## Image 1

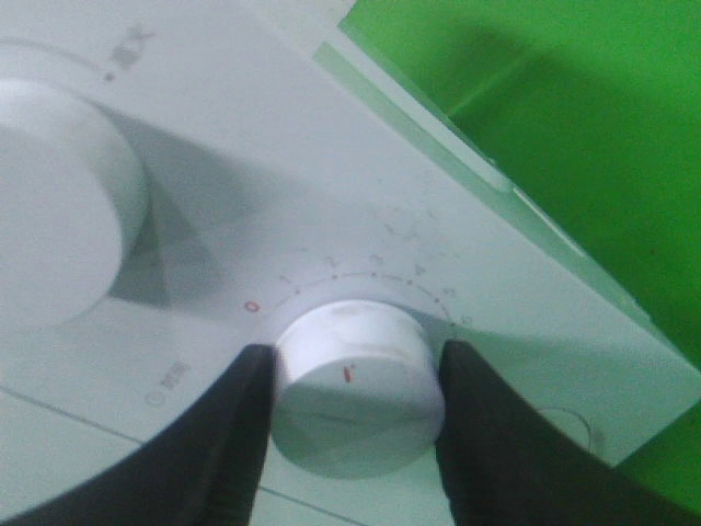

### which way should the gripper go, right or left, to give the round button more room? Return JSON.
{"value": "right"}

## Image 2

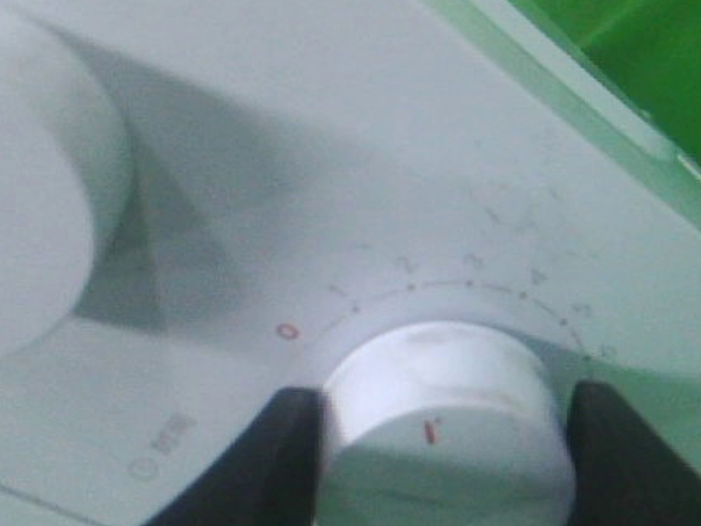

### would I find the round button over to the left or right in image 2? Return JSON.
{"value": "left"}

